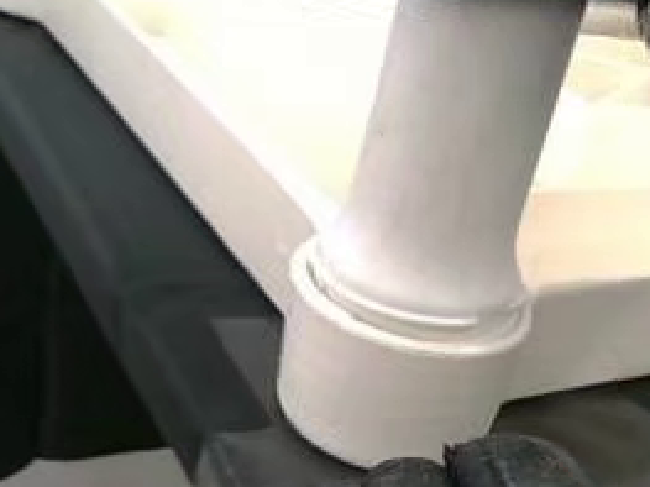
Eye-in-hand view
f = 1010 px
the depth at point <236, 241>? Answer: 0.299 m.
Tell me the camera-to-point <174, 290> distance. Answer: 0.289 m.
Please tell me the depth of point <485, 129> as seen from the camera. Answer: 0.193 m.
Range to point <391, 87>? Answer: 0.200 m.
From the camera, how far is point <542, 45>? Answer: 0.185 m.
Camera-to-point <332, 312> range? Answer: 0.216 m.
